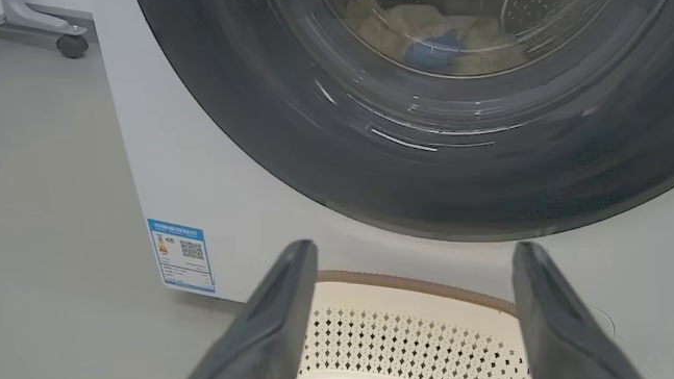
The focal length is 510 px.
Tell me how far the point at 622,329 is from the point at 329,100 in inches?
15.45

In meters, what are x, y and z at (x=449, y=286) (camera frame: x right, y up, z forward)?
(0.118, -0.103, 0.523)

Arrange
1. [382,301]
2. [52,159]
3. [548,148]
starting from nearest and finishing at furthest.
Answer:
[548,148] < [382,301] < [52,159]

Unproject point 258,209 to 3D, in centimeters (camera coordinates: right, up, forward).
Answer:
(-7.9, -2.2, 54.3)

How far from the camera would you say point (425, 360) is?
564 mm

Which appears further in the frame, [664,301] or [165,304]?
[165,304]

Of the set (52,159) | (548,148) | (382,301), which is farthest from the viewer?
(52,159)

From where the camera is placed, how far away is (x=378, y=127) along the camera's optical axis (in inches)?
17.21

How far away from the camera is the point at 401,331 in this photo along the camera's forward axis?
553 mm

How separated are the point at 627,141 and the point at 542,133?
65mm

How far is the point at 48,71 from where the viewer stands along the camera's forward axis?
4.094ft

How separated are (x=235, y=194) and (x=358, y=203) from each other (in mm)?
150

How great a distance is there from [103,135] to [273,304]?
1.033 metres

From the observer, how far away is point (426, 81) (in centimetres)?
44.2

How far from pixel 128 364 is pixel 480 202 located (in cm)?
45.4

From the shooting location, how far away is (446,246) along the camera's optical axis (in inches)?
19.83

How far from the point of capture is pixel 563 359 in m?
0.072

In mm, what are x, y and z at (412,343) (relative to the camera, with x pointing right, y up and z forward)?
(84, -172, 558)

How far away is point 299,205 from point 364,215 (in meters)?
0.091

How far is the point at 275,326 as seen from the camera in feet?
0.285

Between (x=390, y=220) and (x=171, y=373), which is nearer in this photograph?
(x=390, y=220)

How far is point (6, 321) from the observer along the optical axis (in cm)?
67.5
